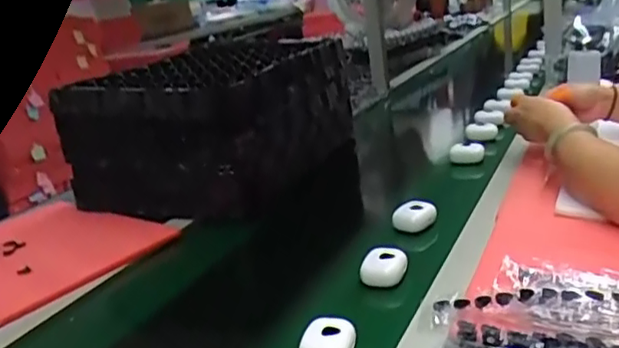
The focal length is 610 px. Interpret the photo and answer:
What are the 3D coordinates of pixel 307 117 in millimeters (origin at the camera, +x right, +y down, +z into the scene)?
(-3, -94, 1024)

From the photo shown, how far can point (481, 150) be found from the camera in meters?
0.953

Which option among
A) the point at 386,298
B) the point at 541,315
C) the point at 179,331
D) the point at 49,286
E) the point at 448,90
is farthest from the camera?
the point at 448,90

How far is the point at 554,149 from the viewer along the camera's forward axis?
0.796 m

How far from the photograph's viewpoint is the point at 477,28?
2065 millimetres

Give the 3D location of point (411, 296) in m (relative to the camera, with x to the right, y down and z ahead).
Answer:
(0.113, 0.136, 0.679)

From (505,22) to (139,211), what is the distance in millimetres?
1576

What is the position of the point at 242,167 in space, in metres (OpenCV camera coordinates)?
(-0.094, -0.009, 0.864)

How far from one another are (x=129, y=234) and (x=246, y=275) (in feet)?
0.592

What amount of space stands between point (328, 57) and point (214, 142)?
1.046 ft

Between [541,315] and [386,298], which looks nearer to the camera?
[541,315]

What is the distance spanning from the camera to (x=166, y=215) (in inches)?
36.59

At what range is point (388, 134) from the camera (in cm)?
151.2

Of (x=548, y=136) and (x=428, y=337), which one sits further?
(x=548, y=136)

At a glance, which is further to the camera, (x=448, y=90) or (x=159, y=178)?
(x=448, y=90)

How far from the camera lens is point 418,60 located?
181.5cm

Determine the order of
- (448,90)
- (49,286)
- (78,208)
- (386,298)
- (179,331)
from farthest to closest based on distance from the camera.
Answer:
(448,90)
(78,208)
(179,331)
(49,286)
(386,298)

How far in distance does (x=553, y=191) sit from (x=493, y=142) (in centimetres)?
26.2

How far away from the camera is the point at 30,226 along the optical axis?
0.946 m

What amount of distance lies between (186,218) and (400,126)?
0.811 metres

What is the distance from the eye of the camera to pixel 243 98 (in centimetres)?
84.6

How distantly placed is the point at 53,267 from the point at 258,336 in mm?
312

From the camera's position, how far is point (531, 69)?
1352 millimetres
